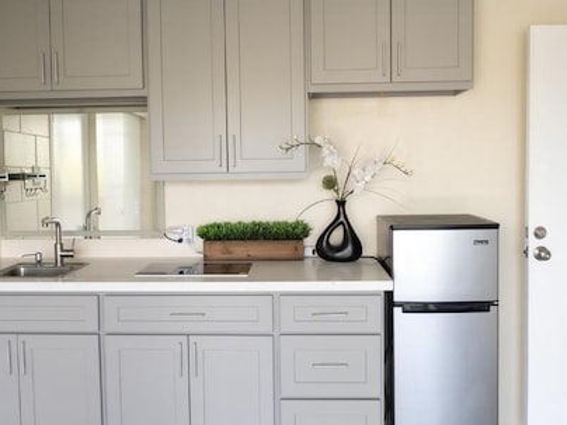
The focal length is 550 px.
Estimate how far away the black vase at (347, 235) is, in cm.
272.9
